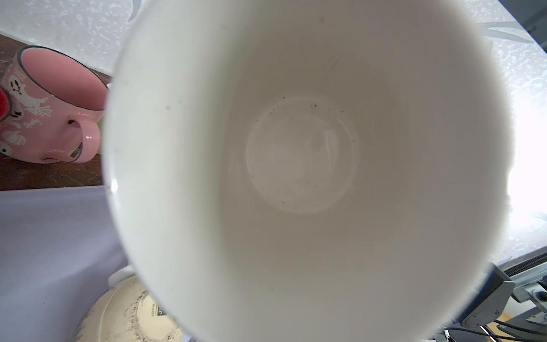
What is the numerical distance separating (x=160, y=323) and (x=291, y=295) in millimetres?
206

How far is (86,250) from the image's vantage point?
0.831 ft

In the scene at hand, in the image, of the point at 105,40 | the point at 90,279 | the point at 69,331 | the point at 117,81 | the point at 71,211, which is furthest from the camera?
the point at 105,40

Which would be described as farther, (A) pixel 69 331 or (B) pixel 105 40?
(B) pixel 105 40

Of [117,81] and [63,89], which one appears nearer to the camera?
[117,81]

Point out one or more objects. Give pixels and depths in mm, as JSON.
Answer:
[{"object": "teapot", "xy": [130, 313], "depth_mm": 185}, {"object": "pink mug", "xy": [44, 113], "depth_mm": 218}]

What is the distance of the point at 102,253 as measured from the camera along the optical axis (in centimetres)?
26.5

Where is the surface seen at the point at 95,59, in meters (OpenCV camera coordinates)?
(-0.423, -0.248, 0.458)

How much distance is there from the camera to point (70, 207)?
10.39 inches

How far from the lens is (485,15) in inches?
22.04

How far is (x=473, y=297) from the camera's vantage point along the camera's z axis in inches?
11.59

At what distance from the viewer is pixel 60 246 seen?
0.235 metres

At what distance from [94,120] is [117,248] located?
0.172 meters

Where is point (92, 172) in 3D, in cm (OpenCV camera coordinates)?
(-29.7, 0.3, 31.6)

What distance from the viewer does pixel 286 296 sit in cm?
7.1

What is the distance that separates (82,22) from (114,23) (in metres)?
0.057

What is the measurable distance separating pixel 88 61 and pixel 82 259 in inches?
17.57

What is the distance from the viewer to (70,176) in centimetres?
28.8
